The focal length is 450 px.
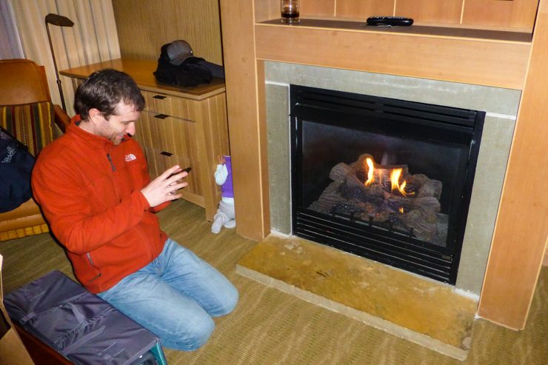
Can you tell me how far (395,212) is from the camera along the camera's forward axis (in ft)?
7.05

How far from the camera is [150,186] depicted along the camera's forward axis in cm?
157

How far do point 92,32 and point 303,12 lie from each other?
1.84 m

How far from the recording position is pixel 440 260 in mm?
2021

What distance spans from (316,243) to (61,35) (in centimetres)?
225

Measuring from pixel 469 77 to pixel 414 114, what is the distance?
280 millimetres

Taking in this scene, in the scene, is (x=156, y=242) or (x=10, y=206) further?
(x=10, y=206)

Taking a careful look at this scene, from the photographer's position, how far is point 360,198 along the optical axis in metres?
2.25

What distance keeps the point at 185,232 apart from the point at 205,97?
787 millimetres

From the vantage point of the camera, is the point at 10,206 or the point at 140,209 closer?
the point at 140,209

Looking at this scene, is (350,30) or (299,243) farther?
(299,243)

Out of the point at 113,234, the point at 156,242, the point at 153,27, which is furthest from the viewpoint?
the point at 153,27

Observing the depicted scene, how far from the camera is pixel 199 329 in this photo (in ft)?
5.69

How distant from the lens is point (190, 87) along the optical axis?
8.11ft

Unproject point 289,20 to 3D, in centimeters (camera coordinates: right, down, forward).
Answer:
(7, -71, 199)

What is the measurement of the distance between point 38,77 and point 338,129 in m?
1.88

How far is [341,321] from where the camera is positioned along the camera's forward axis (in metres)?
1.94

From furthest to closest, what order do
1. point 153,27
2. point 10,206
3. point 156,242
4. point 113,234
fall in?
1. point 153,27
2. point 10,206
3. point 156,242
4. point 113,234

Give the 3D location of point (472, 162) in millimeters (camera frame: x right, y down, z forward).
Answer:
(769, -78, 1758)

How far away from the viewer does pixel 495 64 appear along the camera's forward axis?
1521 mm

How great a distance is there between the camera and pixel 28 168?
2256 millimetres

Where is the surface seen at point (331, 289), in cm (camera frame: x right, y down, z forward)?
(26, 48, 204)

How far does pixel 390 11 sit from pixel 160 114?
1.36 m
